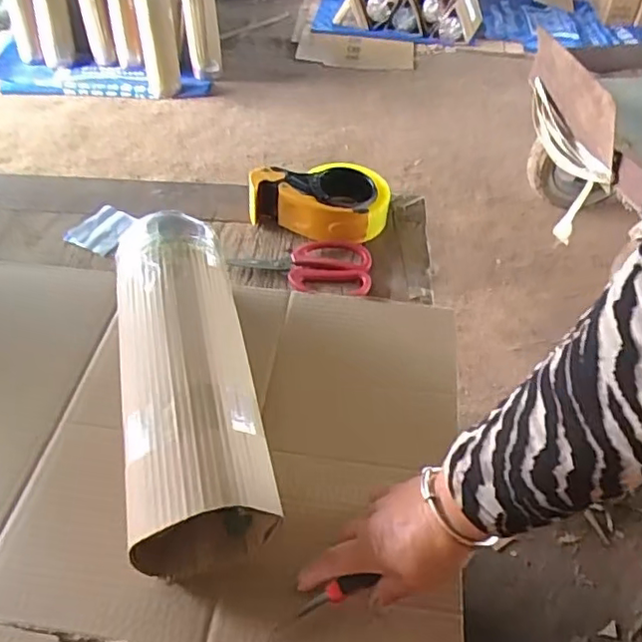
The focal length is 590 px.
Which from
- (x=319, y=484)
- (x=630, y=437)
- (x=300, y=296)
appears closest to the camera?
(x=630, y=437)

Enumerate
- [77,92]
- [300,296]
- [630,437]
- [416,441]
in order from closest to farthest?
[630,437], [416,441], [300,296], [77,92]

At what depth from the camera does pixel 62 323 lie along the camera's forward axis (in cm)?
73.1

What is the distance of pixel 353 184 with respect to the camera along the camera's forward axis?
76.8 cm

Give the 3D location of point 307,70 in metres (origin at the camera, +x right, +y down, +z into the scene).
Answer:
(-0.054, -1.002, 2.368)

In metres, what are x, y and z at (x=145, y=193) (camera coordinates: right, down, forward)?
(-0.241, -0.174, 0.813)

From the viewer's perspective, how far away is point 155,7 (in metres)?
1.847

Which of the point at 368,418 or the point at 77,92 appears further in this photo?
the point at 77,92

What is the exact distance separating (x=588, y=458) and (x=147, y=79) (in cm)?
207.9

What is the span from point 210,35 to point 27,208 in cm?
149.7

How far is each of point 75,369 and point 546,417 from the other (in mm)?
604

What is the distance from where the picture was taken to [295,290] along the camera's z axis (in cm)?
69.7

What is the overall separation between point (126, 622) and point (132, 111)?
183.8 cm

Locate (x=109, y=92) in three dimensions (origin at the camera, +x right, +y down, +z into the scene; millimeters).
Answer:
(-719, -776, 2012)

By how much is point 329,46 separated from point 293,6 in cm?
28.5

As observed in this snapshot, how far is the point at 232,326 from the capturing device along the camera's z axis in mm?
558

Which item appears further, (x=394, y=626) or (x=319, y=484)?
(x=319, y=484)

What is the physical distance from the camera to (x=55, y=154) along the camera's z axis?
1732 millimetres

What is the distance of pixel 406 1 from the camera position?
8.175 feet

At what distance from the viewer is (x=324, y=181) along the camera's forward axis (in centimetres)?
75.3

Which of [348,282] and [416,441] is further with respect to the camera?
[348,282]

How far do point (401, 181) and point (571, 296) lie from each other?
25.93 inches

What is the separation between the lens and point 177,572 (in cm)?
47.5
